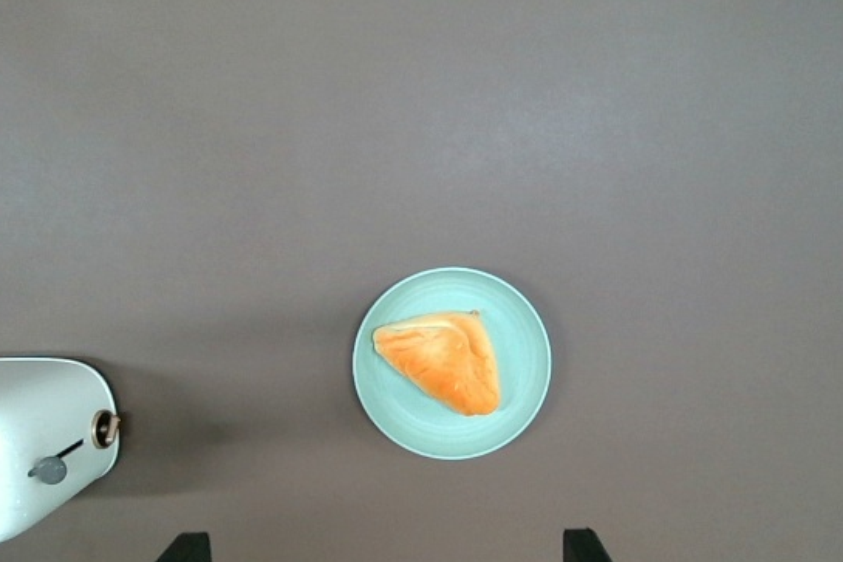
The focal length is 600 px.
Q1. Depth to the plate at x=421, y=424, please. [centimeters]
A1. ~62.6 centimeters

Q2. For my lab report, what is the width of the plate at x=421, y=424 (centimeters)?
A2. ~20.1 centimeters

